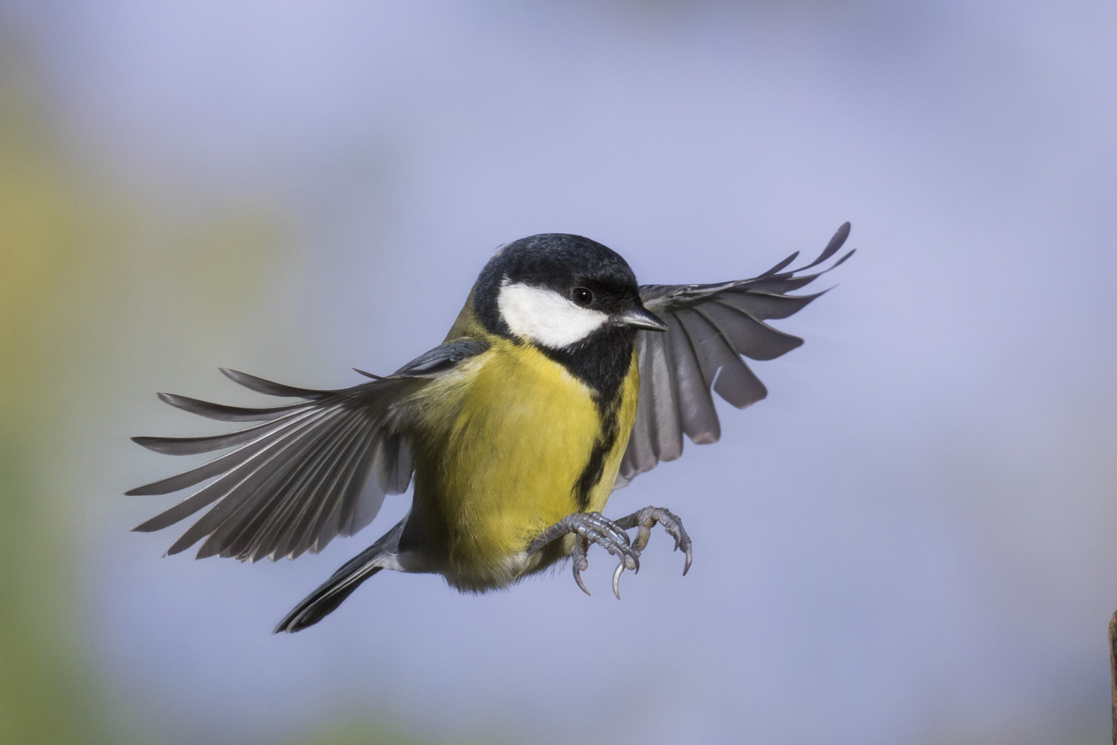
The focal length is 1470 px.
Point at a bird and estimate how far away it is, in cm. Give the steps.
Location: (489, 429)
Endpoints: (138, 530), (847, 256)
Span in the image = √((847 - 138)² + (530 - 256)²) = 760 px
Physical span ≈ 13.0 cm
Depth = focal length · physical span / span in the image = 1470 · 13.0 / 760 = 25.1 cm
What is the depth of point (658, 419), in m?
0.30
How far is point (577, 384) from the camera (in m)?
0.25
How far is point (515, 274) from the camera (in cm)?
25.5
